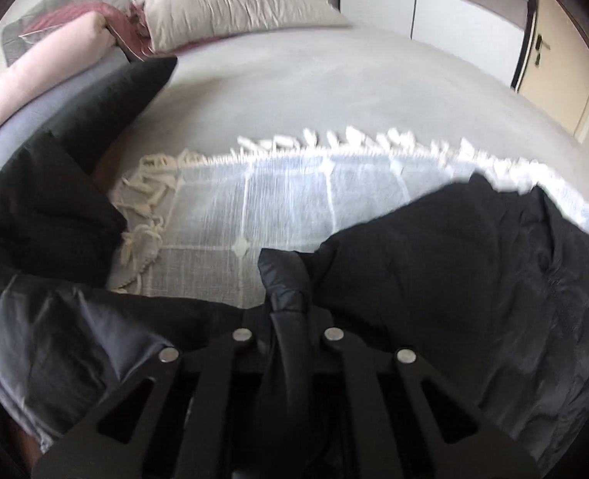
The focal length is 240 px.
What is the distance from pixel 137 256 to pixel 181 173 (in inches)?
3.84

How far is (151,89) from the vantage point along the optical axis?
22.6 centimetres

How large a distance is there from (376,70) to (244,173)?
42.6 centimetres

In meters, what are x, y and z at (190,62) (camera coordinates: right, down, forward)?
(-0.284, -0.491, 0.479)

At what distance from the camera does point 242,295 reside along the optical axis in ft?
0.50

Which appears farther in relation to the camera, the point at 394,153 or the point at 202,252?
the point at 394,153

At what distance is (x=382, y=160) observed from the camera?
22.6 centimetres

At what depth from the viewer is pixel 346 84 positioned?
0.34 metres

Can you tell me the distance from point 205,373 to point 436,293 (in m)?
0.14

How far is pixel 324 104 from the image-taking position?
11.65 inches

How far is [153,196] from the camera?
0.641 feet

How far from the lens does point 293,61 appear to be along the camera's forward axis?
41.9 centimetres

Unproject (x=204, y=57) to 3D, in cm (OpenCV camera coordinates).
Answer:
(-25.0, -51.0, 49.1)

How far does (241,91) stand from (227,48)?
1.391 feet

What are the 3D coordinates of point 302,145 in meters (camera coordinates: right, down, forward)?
(0.009, -0.098, 0.238)

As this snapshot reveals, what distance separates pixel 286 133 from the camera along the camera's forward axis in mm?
252

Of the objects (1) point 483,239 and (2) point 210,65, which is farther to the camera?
(2) point 210,65

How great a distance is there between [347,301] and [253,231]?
0.09 m

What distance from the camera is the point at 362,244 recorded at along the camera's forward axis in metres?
0.15

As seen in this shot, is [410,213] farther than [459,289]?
Yes

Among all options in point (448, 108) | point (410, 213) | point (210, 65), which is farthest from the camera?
point (210, 65)

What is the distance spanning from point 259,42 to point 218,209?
689 mm

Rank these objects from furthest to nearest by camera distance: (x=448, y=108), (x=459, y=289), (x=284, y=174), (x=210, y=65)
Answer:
1. (x=210, y=65)
2. (x=448, y=108)
3. (x=284, y=174)
4. (x=459, y=289)
